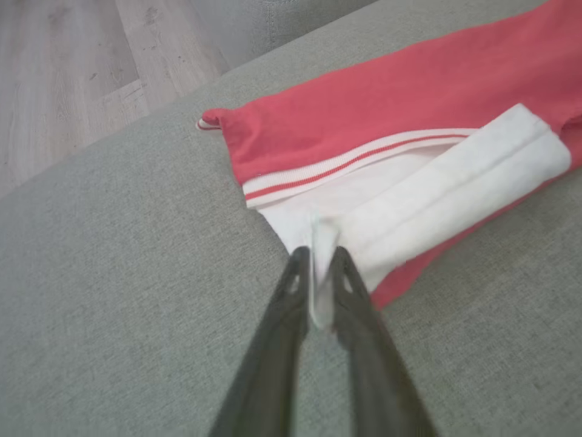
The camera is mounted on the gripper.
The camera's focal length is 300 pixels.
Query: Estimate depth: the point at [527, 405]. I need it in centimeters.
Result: Maybe 10.8 cm.
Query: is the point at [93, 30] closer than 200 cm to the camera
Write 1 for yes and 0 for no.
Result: 1
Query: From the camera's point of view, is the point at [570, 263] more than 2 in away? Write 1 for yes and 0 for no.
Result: 1
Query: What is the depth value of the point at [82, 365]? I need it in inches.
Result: Approximately 6.6 in.
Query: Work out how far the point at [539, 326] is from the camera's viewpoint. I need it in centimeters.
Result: The camera is 11.8 cm from the point at [539, 326].
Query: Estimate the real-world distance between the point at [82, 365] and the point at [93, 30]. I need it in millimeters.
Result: It's about 1468 mm.
